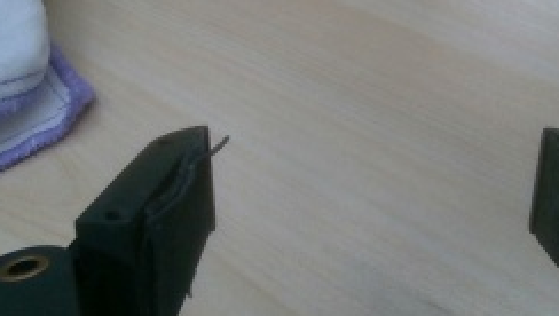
Question: Estimate depth: the spot at pixel <548, 202>. Use centimeters. A rough figure will do. Reply in plain English.
Answer: The spot at pixel <548, 202> appears at a camera distance of 9 centimeters.

Question: What's the camera depth reading for the spot at pixel <411, 225>? Use centimeters. A rough figure will do. Reply in plain English.
Answer: The distance between the lens and the spot at pixel <411, 225> is 15 centimeters.

Question: Checking: how far is the spot at pixel <99, 133> from my camera right now? Use centimeters. A rough figure will do. Reply in plain English.
Answer: In this image, the depth of the spot at pixel <99, 133> is roughly 19 centimeters.

Question: Compute the depth of the spot at pixel <495, 307> in camera coordinates. Use centimeters. A rough figure will do. Reply in plain English.
Answer: The spot at pixel <495, 307> is at a depth of 14 centimeters.

